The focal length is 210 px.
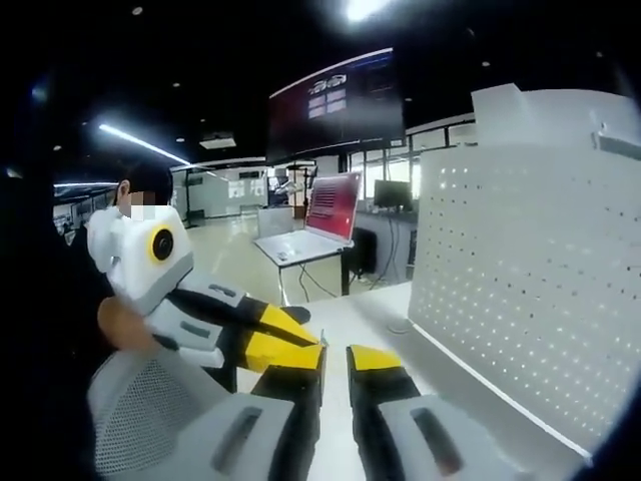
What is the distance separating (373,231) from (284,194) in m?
2.82

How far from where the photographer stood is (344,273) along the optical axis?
2.913 feet

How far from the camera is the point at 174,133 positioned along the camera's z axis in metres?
2.95

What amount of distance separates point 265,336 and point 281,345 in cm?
1.3

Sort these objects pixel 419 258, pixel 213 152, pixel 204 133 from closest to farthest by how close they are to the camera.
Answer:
1. pixel 419 258
2. pixel 204 133
3. pixel 213 152

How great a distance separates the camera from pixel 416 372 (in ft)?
0.99

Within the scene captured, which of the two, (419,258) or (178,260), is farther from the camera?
(419,258)

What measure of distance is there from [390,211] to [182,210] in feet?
17.12

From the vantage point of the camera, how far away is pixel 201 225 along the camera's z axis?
4.94m

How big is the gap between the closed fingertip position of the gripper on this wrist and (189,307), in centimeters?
12.9

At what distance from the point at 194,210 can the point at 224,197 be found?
93.6cm

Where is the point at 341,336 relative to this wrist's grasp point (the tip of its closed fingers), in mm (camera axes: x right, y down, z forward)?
(5, 135, 292)

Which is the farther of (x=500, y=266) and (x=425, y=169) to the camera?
(x=425, y=169)

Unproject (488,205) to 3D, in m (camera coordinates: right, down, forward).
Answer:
(0.225, -0.058, 0.244)

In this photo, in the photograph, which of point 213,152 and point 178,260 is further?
point 213,152

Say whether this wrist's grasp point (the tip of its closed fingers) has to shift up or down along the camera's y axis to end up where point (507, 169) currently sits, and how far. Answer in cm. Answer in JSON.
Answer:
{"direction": "up", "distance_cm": 15.9}

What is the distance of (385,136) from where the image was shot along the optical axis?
520mm

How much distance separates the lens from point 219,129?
135.28 inches

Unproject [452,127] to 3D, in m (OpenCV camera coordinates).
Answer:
(2.198, -2.189, 3.021)

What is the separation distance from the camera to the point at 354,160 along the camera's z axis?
18.470 feet

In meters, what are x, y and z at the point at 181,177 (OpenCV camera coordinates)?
(-4.096, -1.846, 4.438)

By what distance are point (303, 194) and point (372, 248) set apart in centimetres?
237.9

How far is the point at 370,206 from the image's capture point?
302.6cm

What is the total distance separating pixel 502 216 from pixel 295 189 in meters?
4.38

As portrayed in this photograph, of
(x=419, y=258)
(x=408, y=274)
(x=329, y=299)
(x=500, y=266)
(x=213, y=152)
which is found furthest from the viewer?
(x=213, y=152)

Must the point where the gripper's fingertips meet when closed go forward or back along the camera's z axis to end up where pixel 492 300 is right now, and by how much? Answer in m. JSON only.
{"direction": "forward", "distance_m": 0.118}

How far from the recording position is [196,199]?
4.77 metres
